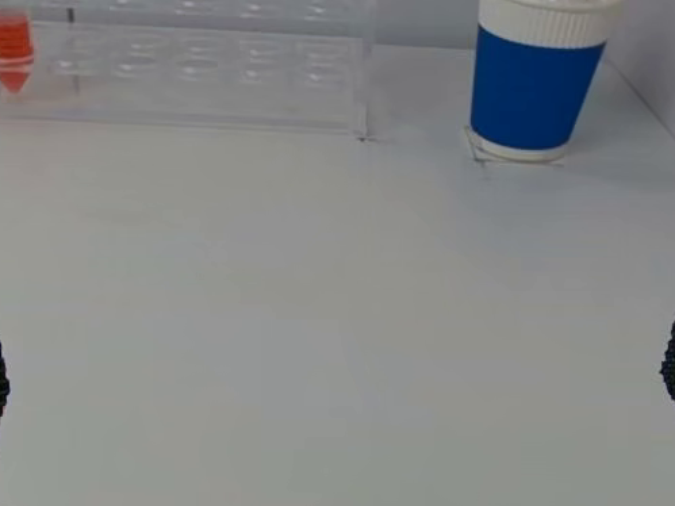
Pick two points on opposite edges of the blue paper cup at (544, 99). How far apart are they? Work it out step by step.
Actual span ≈ 8.6 cm
Opposite edges: (540, 160), (552, 4)
Apparent span = √((552 - 540)² + (160 - 4)²) = 156 px
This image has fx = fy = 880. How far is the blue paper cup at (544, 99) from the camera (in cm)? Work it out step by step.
Distance from the camera = focal length × actual span / apparent span = 880 × 8.6 / 156 = 48.5 cm
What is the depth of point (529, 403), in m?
0.34
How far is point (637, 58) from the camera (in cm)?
60.2
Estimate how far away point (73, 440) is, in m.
0.31
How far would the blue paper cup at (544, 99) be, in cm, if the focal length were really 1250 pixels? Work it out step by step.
Distance from the camera = focal length × actual span / apparent span = 1250 × 8.6 / 156 = 68.9 cm
